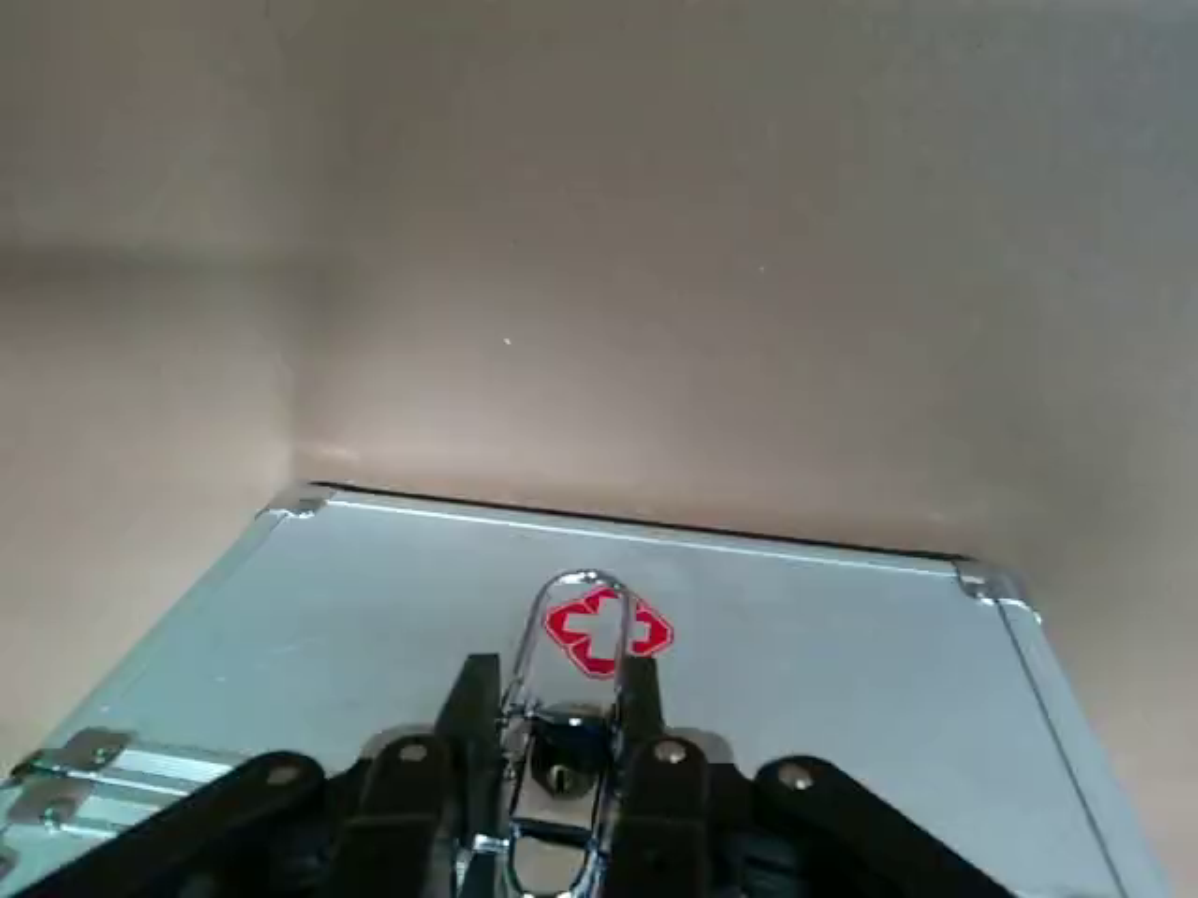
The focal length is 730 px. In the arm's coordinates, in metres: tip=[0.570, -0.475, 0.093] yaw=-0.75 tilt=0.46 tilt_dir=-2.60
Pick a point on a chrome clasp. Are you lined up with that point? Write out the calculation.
Chrome clasp: pixel (560, 736)
Going straight down, the gripper lands at: (563, 694)
Offset right in the image: about 0.002 m
Offset up in the image: about 0.002 m
Image right, in the arm's axes = (cos(yaw), sin(yaw)) = (cos(-0.75), sin(-0.75)) = (0.732, -0.682)
Image up, in the arm's axes = (-sin(yaw), cos(yaw)) = (0.682, 0.732)
Move = offset right * image right + offset up * image up = 0.002 * (0.732, -0.682) + 0.002 * (0.682, 0.732) = (0.003, 0.000) m
New position = tip + move = (0.570, -0.475) + (0.003, 0.000) = (0.573, -0.475) m
Length of the move = sqrt(0.003^2 + 0.000^2) = 0.003 m
Lined up (within 0.02 m)? 0.003 < 0.02, so yes
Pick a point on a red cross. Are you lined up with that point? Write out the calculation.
Red cross: pixel (611, 635)
Going straight down, the gripper lands at: (563, 694)
Offset right in the image: about 0.005 m
Offset up in the image: about -0.016 m (measured parallel to the ground, though from here the point appears above the landing spot)
Image right, in the arm's axes = (cos(yaw), sin(yaw)) = (cos(-0.75), sin(-0.75)) = (0.732, -0.682)
Image up, in the arm's axes = (-sin(yaw), cos(yaw)) = (0.682, 0.732)
Move = offset right * image right + offset up * image up = 0.005 * (0.732, -0.682) + (-0.016) * (0.682, 0.732) = (-0.007, -0.015) m
New position = tip + move = (0.570, -0.475) + (-0.007, -0.015) = (0.563, -0.490) m
Length of the move = sqrt((-0.007)^2 + (-0.015)^2) = 0.017 m
Lined up (within 0.02 m)? 0.017 < 0.02, so yes
